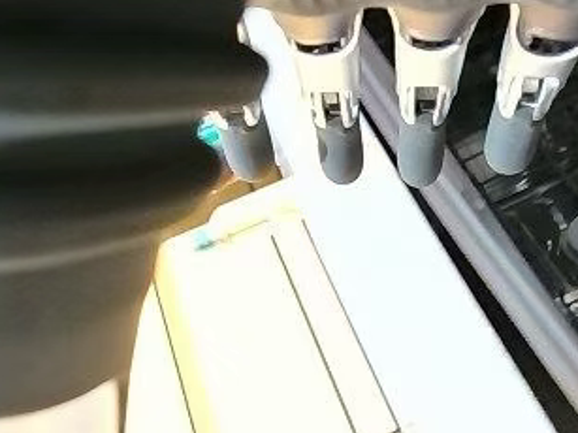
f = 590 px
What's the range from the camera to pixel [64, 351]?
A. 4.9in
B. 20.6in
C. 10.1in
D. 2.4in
D
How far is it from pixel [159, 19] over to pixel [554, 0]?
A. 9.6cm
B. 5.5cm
B
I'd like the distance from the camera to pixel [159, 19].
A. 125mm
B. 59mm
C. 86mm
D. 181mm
B
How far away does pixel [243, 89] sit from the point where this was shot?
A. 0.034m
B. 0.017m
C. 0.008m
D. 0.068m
D
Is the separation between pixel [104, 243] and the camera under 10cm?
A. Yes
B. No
A
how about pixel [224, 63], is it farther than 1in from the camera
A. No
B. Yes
B
